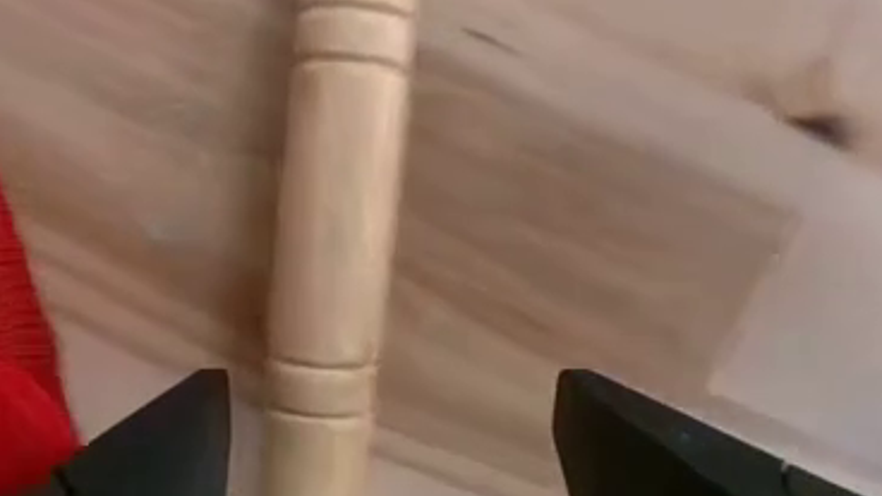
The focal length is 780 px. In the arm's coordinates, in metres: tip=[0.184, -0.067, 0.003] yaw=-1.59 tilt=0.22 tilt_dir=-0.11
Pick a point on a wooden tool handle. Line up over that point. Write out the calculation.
Wooden tool handle: at (339, 214)
Going straight down, the gripper lands at: (392, 354)
Gap right in the picture ~ -0.010 m
Gap up in the picture ~ 0.025 m
Picture right, in the arm's axes = (cos(yaw), sin(yaw)) = (cos(-1.59), sin(-1.59)) = (-0.019, -1.000)
Picture up, in the arm's axes = (-sin(yaw), cos(yaw)) = (1.000, -0.019)
Move = gap right * picture right + gap up * picture up = -0.010 * (-0.019, -1.000) + 0.025 * (1.000, -0.019) = (0.025, 0.010) m
Goal = tip + move = (0.184, -0.067) + (0.025, 0.010) = (0.209, -0.057) m
Distance to move = sqrt(0.025**2 + 0.010**2) = 0.027 m
Lined up to begin with (within 0.02 m)? 0.027 >= 0.02, so no
